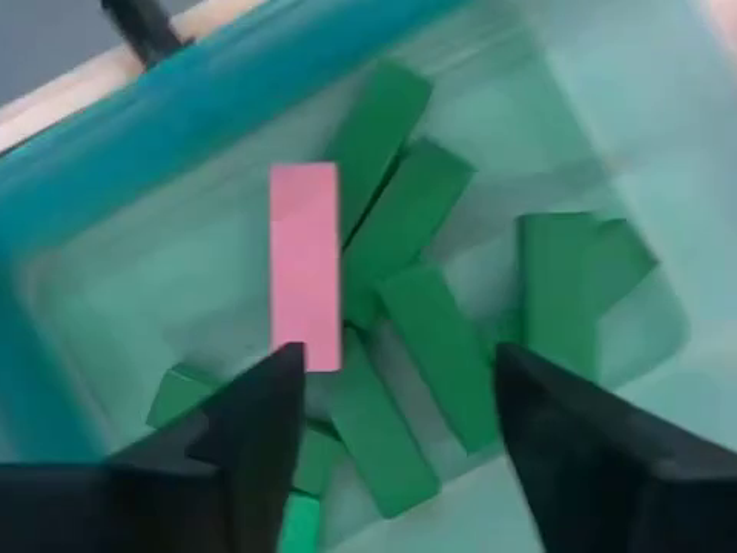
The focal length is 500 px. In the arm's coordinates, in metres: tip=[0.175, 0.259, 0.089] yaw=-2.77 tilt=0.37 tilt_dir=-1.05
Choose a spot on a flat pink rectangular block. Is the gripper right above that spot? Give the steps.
Flat pink rectangular block: pixel (306, 264)
Going straight down, the gripper lands at: (399, 336)
Gap right in the image: about -0.032 m
Gap up in the image: about 0.025 m
Image right, in the arm's axes = (cos(yaw), sin(yaw)) = (cos(-2.77), sin(-2.77)) = (-0.932, -0.363)
Image up, in the arm's axes = (-sin(yaw), cos(yaw)) = (0.363, -0.932)
Move = gap right * image right + gap up * image up = -0.032 * (-0.932, -0.363) + 0.025 * (0.363, -0.932) = (0.039, -0.012) m
Goal = tip + move = (0.175, 0.259) + (0.039, -0.012) = (0.214, 0.247) m
Distance to move = sqrt(0.039^2 + (-0.012)^2) = 0.041 m
Lined up (within 0.02 m)? 0.041 >= 0.02, so no
